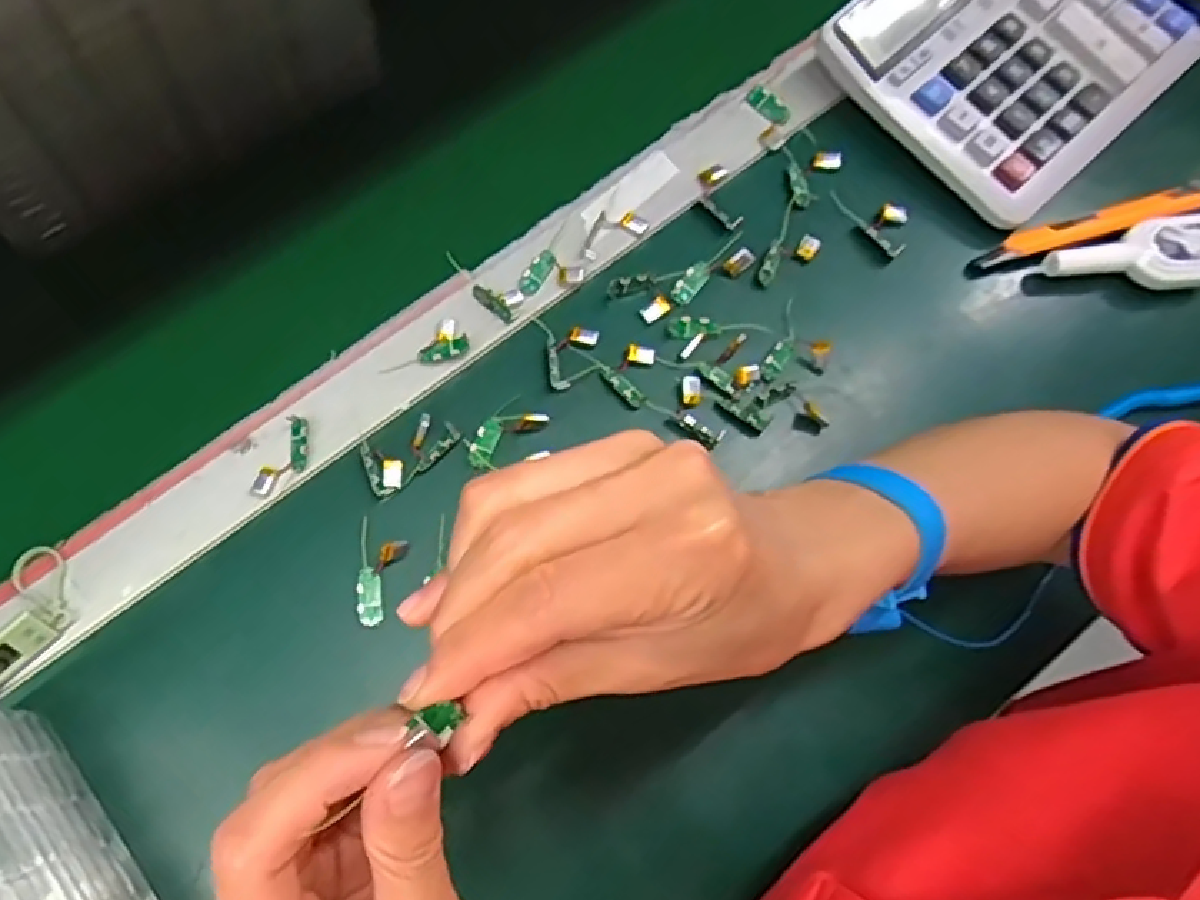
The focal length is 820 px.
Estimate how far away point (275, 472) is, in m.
0.434
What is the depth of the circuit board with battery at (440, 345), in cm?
45.3
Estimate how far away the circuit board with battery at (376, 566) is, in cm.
41.7
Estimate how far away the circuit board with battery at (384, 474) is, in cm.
43.2
